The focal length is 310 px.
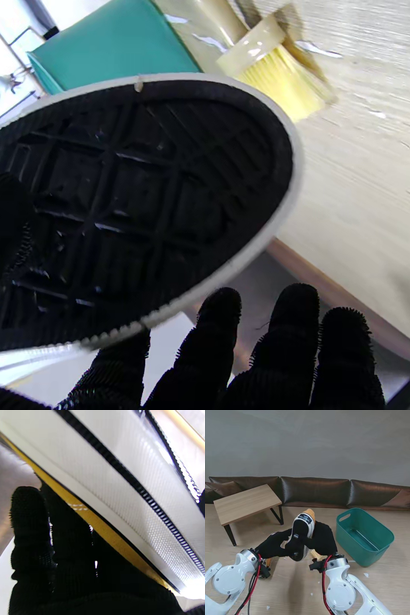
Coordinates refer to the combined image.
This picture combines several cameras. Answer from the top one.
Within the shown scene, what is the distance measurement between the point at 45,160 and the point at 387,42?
20.5 centimetres

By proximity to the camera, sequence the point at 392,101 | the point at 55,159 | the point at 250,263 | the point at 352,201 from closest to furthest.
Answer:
the point at 55,159 < the point at 392,101 < the point at 352,201 < the point at 250,263

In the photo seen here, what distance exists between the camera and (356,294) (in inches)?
19.45

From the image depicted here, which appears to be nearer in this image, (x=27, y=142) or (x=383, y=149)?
(x=27, y=142)

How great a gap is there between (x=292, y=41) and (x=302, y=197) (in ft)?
0.685

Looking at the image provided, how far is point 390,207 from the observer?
298 mm

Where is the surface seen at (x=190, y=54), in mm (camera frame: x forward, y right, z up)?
(372, -18, 176)

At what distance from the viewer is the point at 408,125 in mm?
227

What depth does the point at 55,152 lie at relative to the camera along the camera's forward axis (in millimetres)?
107

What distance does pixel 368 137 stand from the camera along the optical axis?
26.2cm

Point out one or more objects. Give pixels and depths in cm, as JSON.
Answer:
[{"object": "yellow-bristled brush", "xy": [284, 74], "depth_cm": 25.8}]

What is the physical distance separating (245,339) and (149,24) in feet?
1.565

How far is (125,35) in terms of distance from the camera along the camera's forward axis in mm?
336

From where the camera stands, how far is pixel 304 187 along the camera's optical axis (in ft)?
1.297

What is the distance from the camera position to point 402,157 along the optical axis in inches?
9.80

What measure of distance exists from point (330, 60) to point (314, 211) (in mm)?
220

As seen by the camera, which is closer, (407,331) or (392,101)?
(392,101)

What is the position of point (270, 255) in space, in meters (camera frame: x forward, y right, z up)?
(0.597, 0.120, -0.095)
